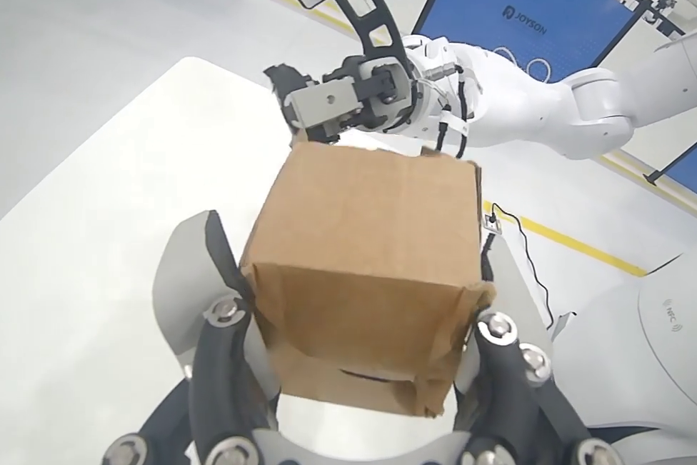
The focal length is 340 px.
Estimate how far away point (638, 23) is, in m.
2.50
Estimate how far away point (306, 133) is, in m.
0.20
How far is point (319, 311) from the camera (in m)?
0.10
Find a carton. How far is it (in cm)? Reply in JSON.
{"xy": [368, 239], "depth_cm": 10.0}
